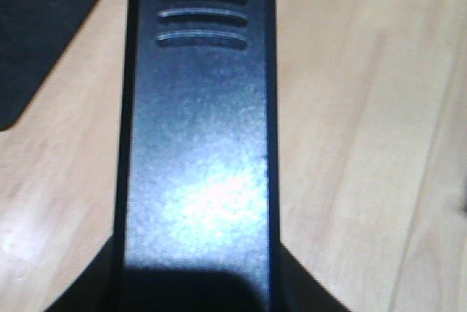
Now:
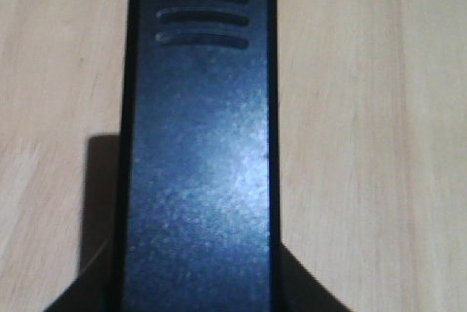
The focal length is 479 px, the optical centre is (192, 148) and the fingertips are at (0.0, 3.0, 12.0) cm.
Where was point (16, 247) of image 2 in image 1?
[66, 261]
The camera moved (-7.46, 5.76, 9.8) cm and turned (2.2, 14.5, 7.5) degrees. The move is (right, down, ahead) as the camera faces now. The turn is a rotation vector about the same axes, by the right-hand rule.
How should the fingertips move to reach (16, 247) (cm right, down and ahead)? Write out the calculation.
Same point in image 1: (66, 261)
Lens distortion: small
Without the rotation = (66, 261) rotated by (-2.2, -14.5, -7.5) degrees = (-58, 319)
Shift in x = -58 − 16 = -74 px
Pixels from centre = -58 − 192 = -250 px
Depth = (focal length × move right − pixels from centre × move ahead) ÷ shift = (479 × (-7.46) − (-250) × 9.8) ÷ (-74) = (-3573.34 − (-2450)) ÷ (-74) = -1123.34 ÷ (-74) = 15.2 cm
Right of the camera = (x − centre x) × depth ÷ focal length = (16 − 192) × 15.2 ÷ 479 = -5.6 cm
Down from the camera = (y − centre y) × depth ÷ focal length = (247 − 148) × 15.2 ÷ 479 = 3.1 cm
Offset = (right, down, depth) − fingertips = (-5.6, 3.1, 15.2) − (0.0, 3.0, 12.0) = (-5.6, 0.1, 3.2) cm
Between the fingers? no
